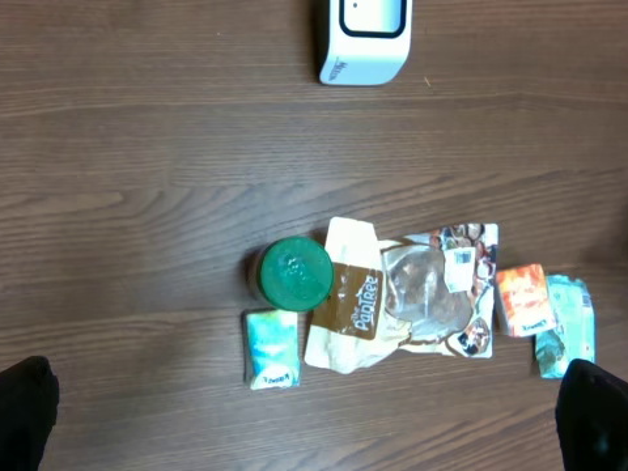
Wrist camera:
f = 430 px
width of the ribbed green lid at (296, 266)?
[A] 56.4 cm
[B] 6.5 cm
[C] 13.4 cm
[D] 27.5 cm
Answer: B
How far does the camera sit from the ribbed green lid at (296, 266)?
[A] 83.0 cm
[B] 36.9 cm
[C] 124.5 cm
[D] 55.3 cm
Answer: B
